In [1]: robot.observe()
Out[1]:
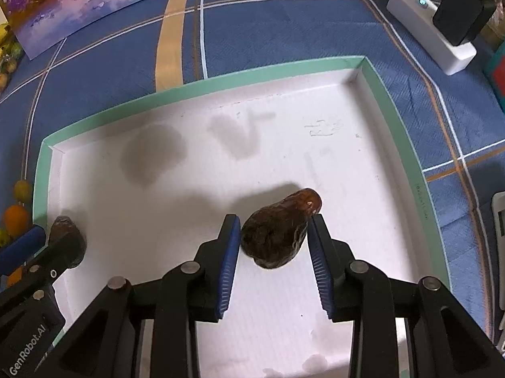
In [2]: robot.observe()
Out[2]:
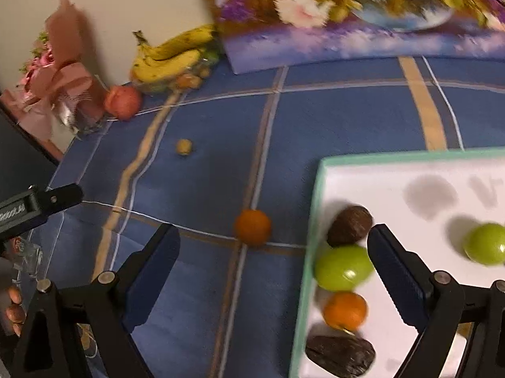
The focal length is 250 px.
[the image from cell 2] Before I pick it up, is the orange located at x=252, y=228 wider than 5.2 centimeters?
no
